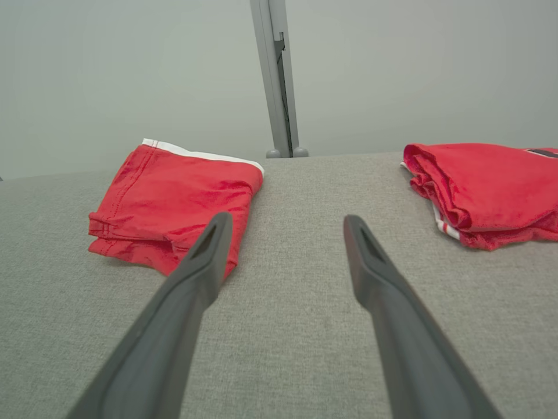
the spot at [260, 234] camera range: 11.3 inches
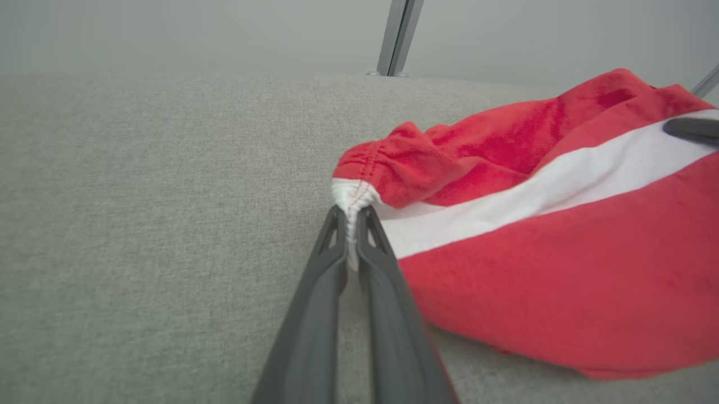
the spot at [314, 67] camera range: 22.5 inches
